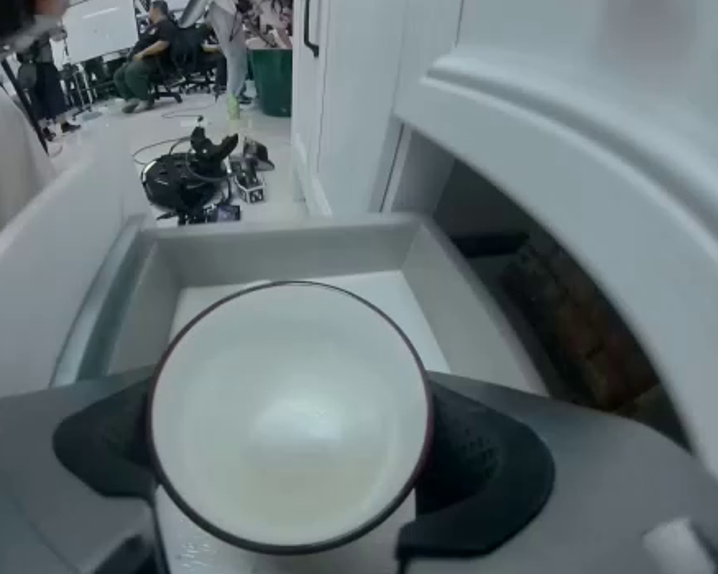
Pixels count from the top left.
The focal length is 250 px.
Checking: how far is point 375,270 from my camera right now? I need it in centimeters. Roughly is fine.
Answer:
22 centimeters
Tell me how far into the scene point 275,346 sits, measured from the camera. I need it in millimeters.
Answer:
74 millimeters
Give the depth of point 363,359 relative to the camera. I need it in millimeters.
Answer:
76 millimeters
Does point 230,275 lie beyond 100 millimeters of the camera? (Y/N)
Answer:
Y
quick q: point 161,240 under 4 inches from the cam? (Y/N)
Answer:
N
